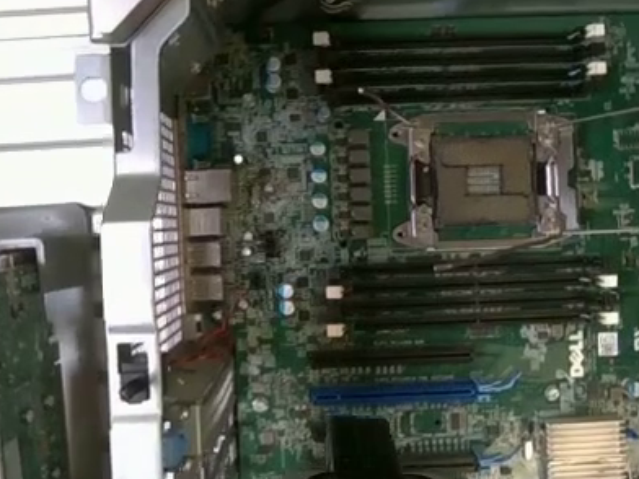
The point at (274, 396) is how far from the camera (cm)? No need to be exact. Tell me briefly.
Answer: It's 36 cm away.
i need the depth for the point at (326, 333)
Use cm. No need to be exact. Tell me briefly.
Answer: Maybe 35 cm.
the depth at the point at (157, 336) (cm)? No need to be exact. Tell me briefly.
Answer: 21 cm.
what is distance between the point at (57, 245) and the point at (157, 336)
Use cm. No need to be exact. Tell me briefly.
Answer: About 17 cm.
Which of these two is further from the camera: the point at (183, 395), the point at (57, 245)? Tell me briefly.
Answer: The point at (57, 245) sits farther back.
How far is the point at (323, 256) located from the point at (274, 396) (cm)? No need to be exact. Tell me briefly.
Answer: Around 8 cm.
